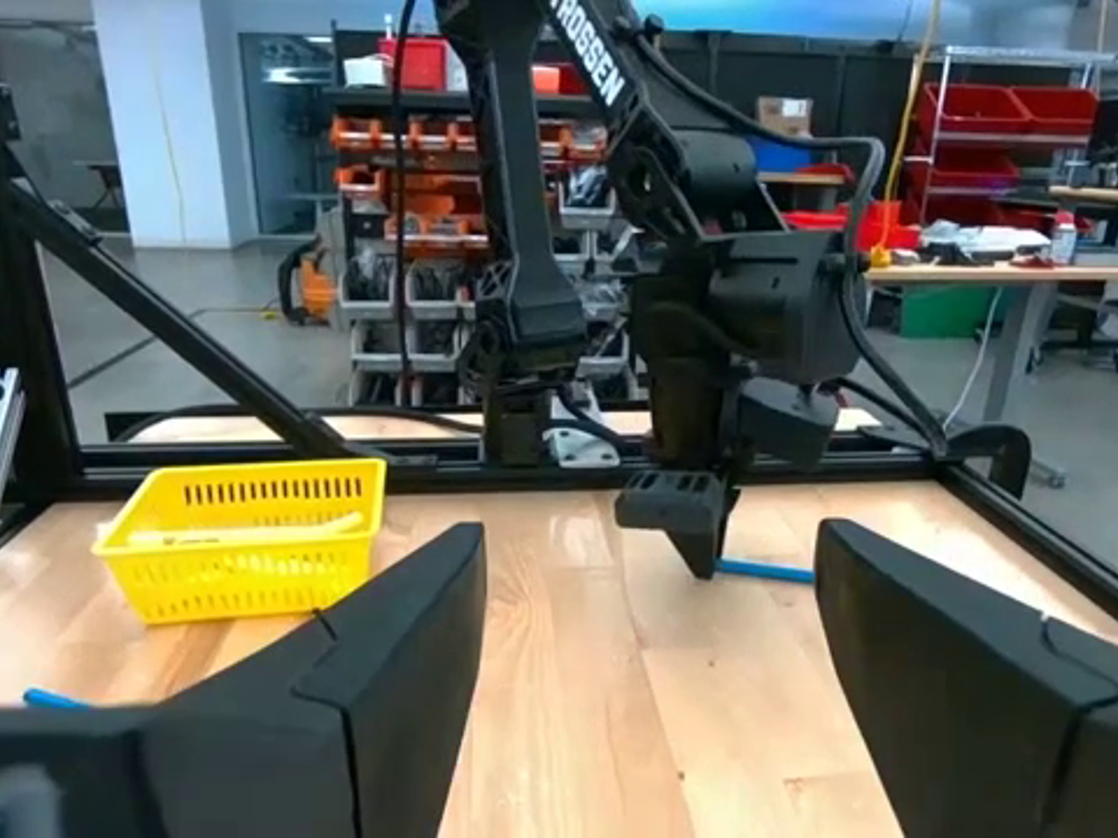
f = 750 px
Please work out how wide the yellow basket at (285, 573) is.
To fit around the yellow basket at (285, 573), the fingers should spread 14.9 centimeters.
